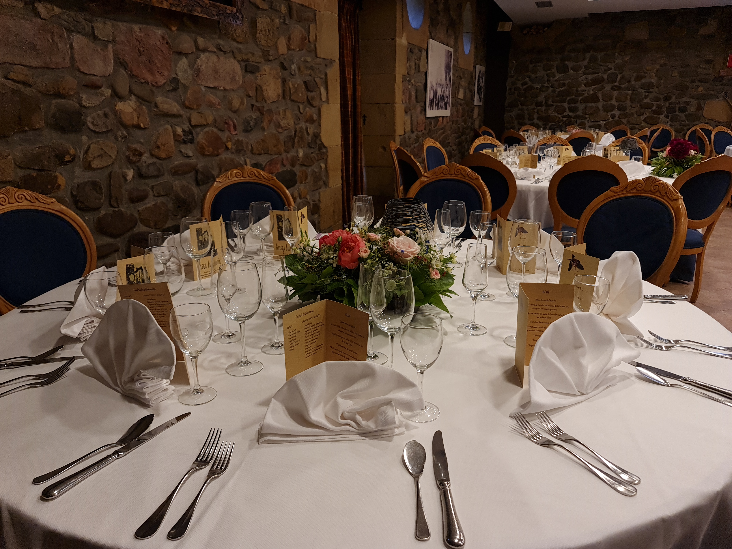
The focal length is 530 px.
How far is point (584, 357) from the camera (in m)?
0.883
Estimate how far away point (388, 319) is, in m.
0.951
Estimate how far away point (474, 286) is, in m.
1.137
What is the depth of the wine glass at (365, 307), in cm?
108.2
